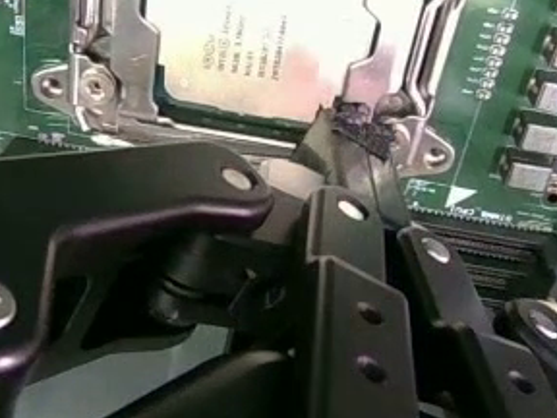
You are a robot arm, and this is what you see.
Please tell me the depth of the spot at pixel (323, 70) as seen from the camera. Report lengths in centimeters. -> 16.9 centimeters.
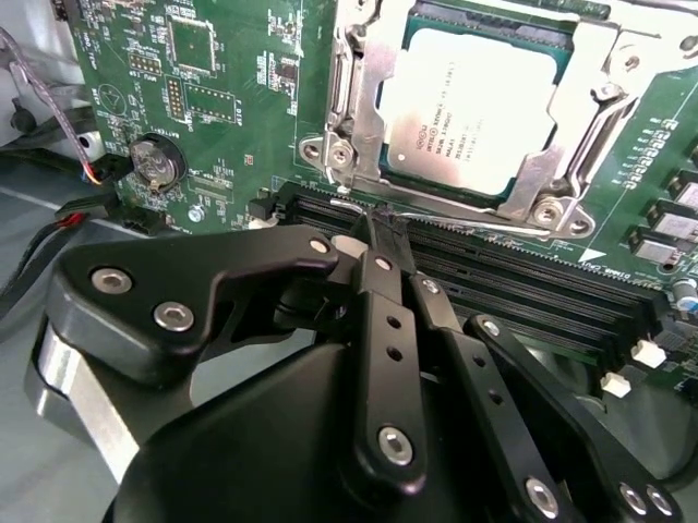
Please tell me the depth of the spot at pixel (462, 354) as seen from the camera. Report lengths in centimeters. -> 9.5 centimeters.
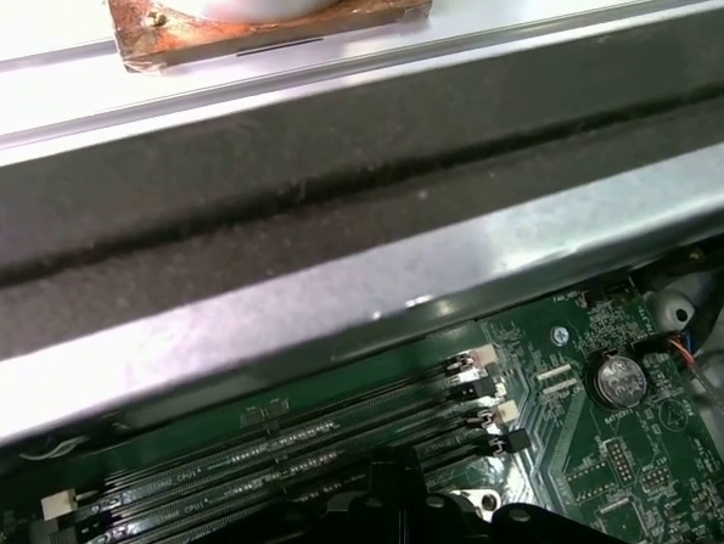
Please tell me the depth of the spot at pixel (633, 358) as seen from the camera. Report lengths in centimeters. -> 18.7 centimeters.
